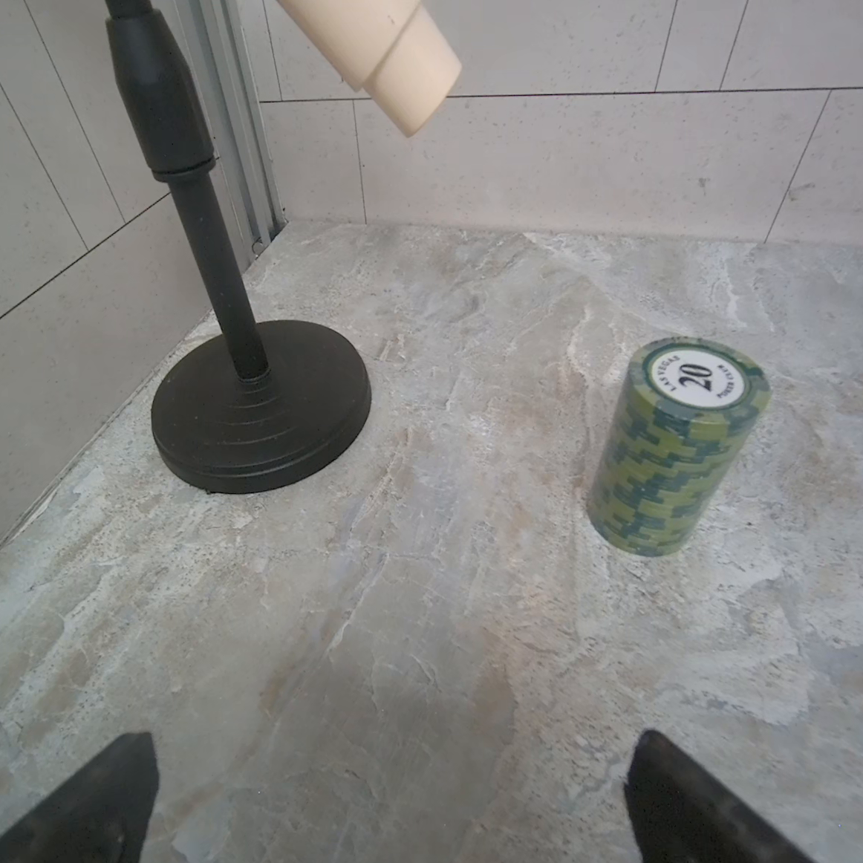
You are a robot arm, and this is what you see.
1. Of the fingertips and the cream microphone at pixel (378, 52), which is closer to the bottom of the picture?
The fingertips.
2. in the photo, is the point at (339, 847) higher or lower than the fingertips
Lower.
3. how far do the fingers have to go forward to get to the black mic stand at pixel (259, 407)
Roughly 0.168 m.
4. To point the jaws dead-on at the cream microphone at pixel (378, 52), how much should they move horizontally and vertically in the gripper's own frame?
Left 0.004 m, up 0.123 m.
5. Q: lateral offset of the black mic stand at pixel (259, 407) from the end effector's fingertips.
Left 0.065 m.
